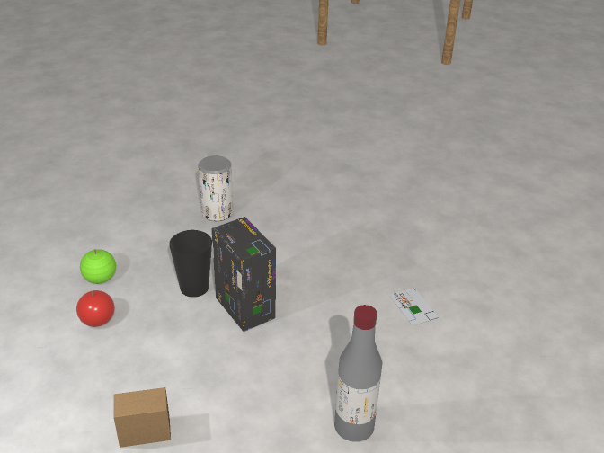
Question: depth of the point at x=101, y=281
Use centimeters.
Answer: 134 cm

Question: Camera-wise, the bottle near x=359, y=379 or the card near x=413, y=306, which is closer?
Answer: the bottle

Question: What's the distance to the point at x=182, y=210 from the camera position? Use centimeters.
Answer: 154 cm

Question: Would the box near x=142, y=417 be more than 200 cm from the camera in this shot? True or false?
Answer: false

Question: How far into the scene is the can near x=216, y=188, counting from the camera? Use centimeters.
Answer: 146 cm

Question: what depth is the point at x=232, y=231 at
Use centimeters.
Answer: 123 cm

